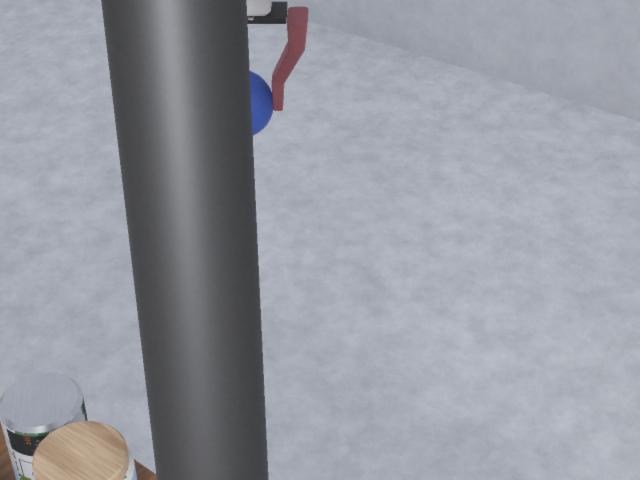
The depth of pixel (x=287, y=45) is 2.9 feet.
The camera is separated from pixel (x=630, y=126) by 10.5 feet.
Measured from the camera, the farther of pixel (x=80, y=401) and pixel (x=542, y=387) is pixel (x=542, y=387).
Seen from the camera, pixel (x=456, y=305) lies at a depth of 8.5 feet.
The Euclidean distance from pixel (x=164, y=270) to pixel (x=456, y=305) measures 7.3 feet.
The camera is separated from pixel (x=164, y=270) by 1.3 feet.
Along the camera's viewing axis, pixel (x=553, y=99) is 10.8 feet out.
